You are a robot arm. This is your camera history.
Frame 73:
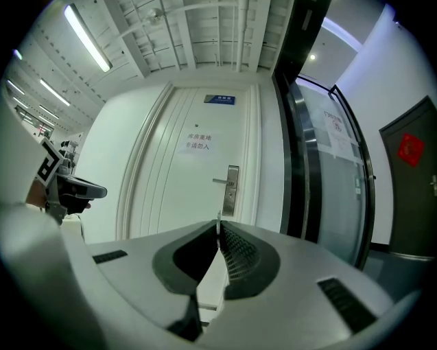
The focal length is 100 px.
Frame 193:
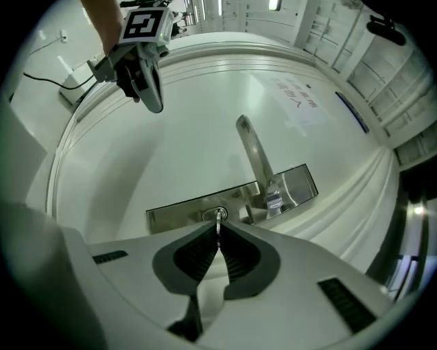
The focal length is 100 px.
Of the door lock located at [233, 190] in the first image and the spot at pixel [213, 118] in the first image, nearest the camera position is the door lock located at [233, 190] in the first image.
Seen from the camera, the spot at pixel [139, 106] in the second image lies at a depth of 27.2 cm.
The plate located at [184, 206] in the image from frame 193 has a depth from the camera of 17.7 cm.
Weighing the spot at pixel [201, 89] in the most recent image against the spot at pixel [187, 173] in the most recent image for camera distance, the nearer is the spot at pixel [187, 173] in the most recent image.
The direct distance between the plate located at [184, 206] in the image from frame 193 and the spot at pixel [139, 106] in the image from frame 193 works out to 37.9 cm.
